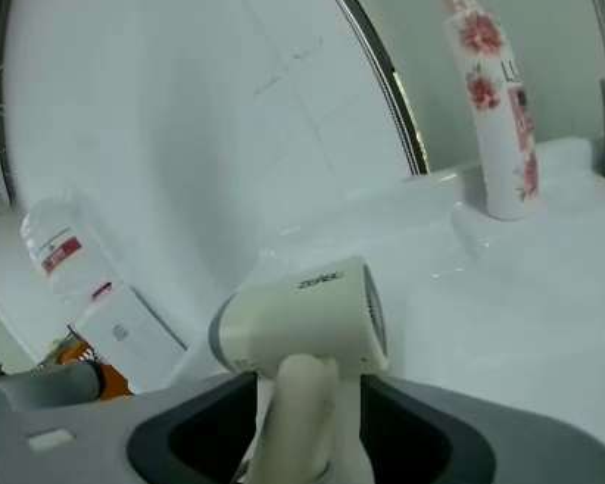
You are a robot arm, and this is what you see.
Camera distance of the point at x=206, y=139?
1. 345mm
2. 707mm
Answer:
1.
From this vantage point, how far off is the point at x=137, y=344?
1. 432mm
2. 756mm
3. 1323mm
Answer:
2.
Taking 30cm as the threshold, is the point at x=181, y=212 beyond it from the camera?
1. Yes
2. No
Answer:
1.
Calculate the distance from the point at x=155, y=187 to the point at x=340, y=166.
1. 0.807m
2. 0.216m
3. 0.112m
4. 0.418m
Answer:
4.
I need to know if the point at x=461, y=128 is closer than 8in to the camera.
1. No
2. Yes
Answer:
1.
